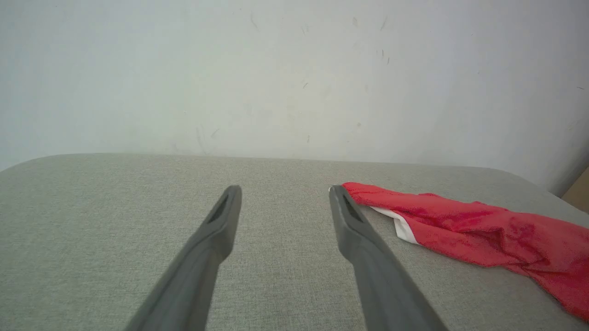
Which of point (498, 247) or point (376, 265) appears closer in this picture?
point (376, 265)

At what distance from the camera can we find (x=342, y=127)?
572 mm

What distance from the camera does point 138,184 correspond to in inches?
12.09

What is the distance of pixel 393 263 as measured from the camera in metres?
0.07

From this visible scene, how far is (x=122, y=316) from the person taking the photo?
0.541 feet

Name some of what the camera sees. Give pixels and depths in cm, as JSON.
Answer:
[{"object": "garment", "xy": [483, 230], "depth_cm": 24.5}]

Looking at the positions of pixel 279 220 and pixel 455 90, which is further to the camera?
pixel 455 90

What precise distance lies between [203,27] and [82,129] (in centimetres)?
35.6

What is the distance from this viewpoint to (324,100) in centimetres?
52.9

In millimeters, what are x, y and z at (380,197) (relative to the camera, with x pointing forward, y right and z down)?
(297, 114, 28)

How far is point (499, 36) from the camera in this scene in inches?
19.64

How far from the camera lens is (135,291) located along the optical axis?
181 millimetres

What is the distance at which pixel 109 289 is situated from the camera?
179mm

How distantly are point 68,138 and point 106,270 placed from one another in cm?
48.7

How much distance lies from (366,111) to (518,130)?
50.9cm

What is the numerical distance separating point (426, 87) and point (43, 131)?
0.90 meters

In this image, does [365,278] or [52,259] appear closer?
[365,278]

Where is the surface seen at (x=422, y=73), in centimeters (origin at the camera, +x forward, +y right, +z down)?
(52.5, 30.3, -24.5)
